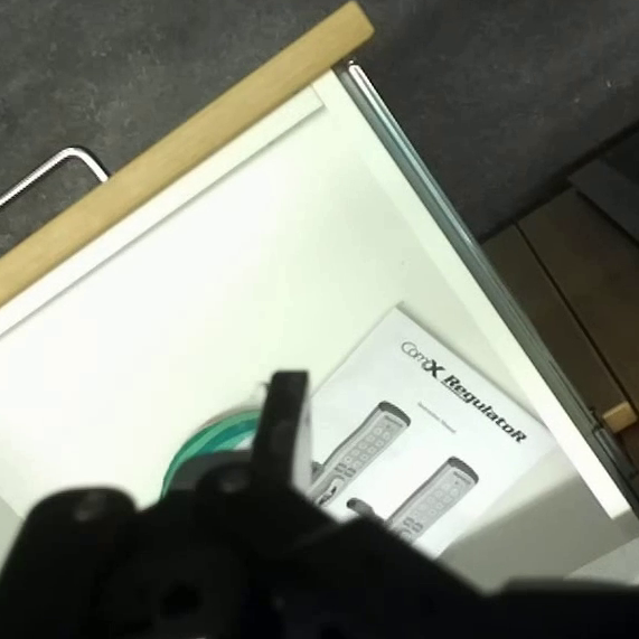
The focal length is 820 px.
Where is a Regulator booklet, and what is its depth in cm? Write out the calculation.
Location: (423, 439)
Edge pixels: (327, 381), (485, 510)
Apparent size = sqrt((485 - 327)**2 + (510 - 381)**2) = 204 px
True size ~ 14.6 cm
Distance from the camera = focal length * true size / apparent size = 820 * 14.6 / 204 = 58.7 cm
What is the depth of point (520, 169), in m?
1.270
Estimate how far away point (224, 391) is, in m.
0.561
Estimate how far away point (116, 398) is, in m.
0.568
